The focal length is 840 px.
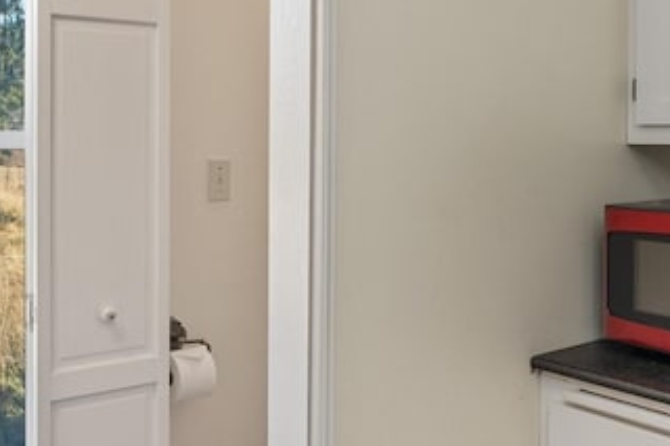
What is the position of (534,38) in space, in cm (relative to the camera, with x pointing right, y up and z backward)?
(41, 38, -171)

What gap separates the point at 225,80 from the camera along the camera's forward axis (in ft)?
7.63

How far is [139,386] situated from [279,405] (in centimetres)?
59

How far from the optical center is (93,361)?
74.1 inches

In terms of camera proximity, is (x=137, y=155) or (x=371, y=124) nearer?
(x=371, y=124)

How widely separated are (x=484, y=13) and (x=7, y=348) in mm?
1445

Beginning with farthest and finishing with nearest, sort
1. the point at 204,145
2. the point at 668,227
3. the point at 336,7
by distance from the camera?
the point at 204,145 > the point at 668,227 > the point at 336,7

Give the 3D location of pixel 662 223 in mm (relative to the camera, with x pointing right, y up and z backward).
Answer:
(654, 2, -1699)

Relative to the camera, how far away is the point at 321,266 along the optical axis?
142 centimetres

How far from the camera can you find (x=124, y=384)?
6.35 feet

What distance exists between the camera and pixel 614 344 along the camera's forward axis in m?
1.87

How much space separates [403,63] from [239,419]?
1.35m

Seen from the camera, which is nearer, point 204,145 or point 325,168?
point 325,168

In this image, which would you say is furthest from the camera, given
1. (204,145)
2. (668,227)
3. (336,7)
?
(204,145)

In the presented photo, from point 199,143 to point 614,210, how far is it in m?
1.10

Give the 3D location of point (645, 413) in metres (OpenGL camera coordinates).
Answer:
(0.57, -0.35, -1.59)

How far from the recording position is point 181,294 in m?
2.32

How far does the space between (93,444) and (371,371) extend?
0.76m

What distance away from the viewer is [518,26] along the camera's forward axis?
1.68 metres

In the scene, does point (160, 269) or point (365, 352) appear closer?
point (365, 352)

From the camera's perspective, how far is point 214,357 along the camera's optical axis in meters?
2.39

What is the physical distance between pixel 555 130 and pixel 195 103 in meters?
1.00

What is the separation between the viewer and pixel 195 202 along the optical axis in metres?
2.30
